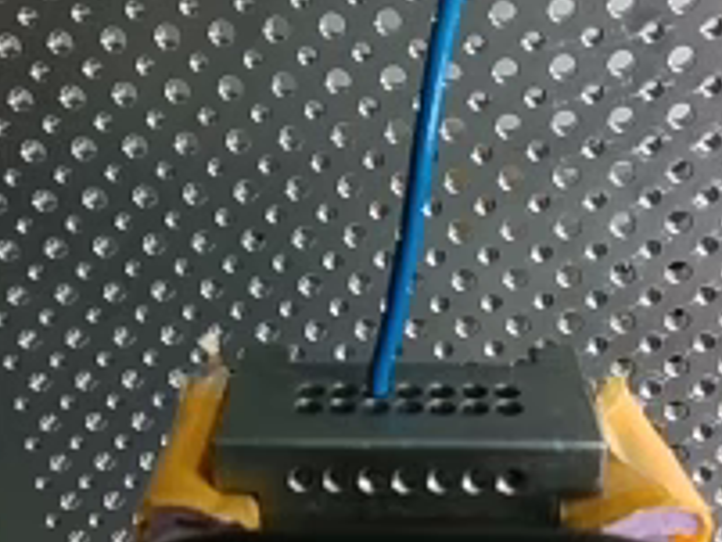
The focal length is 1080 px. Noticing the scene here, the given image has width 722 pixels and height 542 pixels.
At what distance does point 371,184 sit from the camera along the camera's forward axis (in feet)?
1.321

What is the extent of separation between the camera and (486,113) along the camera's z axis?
0.385 meters

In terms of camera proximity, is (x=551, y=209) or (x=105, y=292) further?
(x=105, y=292)

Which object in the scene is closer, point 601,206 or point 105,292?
point 601,206

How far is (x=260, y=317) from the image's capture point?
431mm

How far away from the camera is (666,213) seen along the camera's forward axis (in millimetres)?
392

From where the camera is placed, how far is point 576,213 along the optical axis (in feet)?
1.302

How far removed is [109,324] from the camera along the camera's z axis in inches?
17.40

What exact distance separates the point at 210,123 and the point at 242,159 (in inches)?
0.69

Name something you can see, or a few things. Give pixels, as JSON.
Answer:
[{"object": "dark connector", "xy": [407, 425]}, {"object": "blue cable", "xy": [429, 127]}]

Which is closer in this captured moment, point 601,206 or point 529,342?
point 601,206

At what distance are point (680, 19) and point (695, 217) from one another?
0.072 metres

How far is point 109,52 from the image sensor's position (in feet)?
1.296

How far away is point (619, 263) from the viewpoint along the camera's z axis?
405mm

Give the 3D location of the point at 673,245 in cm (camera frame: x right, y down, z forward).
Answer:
(11.6, -0.9, 39.7)

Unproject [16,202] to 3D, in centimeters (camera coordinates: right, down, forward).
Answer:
(-13.4, -2.7, 42.5)

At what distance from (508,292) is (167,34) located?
6.26 inches

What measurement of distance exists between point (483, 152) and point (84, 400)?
199 millimetres
